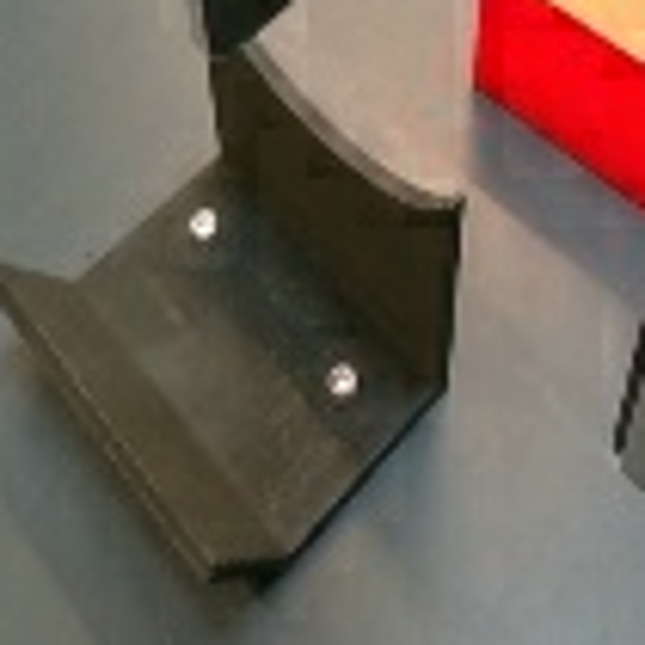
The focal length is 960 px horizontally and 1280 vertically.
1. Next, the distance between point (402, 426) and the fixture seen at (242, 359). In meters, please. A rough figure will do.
0.06 meters
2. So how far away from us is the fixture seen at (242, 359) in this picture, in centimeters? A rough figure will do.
34 centimeters
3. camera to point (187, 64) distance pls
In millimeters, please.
424 millimeters
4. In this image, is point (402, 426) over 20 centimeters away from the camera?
Yes
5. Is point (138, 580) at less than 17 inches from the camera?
Yes
